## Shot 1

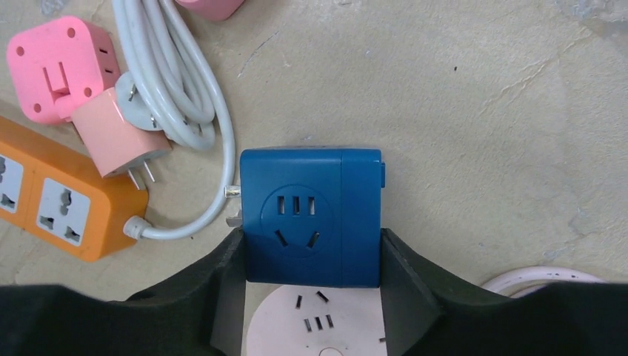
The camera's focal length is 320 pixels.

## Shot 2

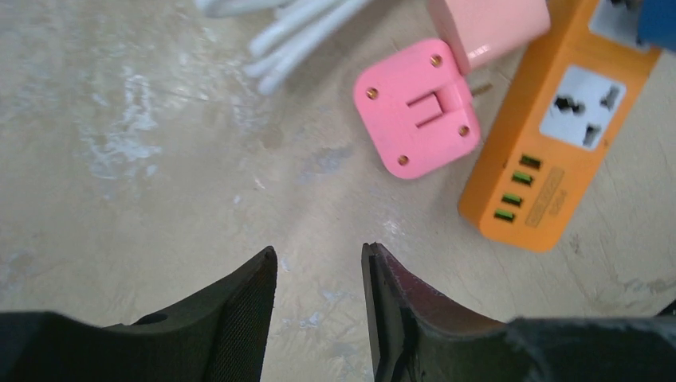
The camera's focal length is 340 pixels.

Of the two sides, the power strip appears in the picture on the right.
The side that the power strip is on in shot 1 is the left.
